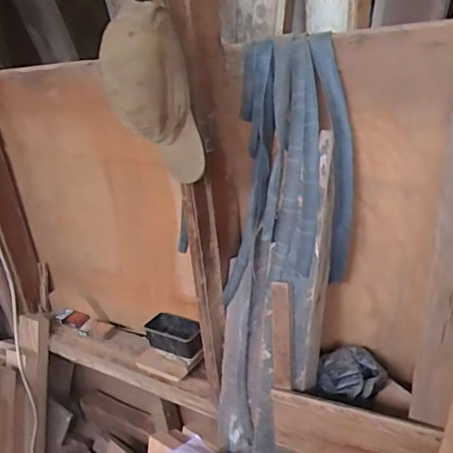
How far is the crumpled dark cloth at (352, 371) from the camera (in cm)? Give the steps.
Opposite edges: (316, 377), (389, 377)
Physical size ~ 13.2 cm
Size in the image = 389 - 316 = 73 px
Focal length ~ 470 px
Depth = focal length * physical size / size in the image = 470 * 13.2 / 73 = 85.0 cm
